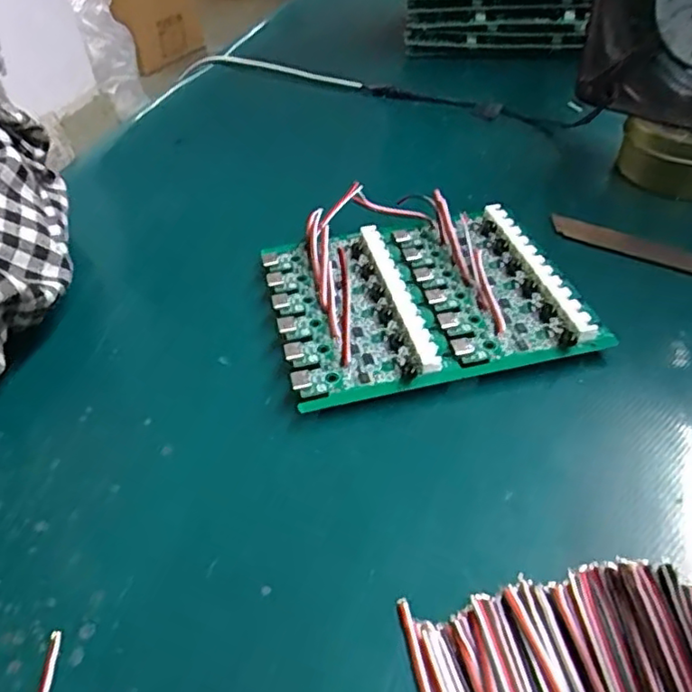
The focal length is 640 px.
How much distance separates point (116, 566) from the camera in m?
0.198

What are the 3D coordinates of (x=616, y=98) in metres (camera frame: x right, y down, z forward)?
(0.136, -0.125, 0.320)

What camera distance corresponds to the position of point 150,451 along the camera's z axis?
0.758 ft

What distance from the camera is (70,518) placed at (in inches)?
8.32

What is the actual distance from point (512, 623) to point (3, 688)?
14.0 centimetres

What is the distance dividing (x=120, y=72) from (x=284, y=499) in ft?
7.161

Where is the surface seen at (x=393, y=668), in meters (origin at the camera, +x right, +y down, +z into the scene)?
(0.013, 0.088, 0.172)

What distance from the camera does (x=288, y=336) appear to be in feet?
0.847

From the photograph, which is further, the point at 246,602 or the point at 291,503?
the point at 291,503

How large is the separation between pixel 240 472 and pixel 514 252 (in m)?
0.154

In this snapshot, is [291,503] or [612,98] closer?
[291,503]

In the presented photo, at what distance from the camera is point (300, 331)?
0.260m

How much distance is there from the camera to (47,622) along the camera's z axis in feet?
0.613

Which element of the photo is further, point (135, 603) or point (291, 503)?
point (291, 503)

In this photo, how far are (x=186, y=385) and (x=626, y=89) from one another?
0.253 m

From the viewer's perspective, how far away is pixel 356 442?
22.8 centimetres

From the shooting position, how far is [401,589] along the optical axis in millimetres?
190

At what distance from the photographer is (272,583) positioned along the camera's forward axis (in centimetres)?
19.2

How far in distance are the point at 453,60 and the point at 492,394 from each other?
0.319 m

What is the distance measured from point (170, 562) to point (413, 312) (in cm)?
13.0

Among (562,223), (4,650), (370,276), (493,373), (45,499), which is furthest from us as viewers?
(562,223)

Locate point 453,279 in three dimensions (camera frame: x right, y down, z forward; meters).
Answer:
(0.047, -0.029, 0.276)

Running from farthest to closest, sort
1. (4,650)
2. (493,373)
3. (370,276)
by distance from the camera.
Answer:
(370,276)
(493,373)
(4,650)
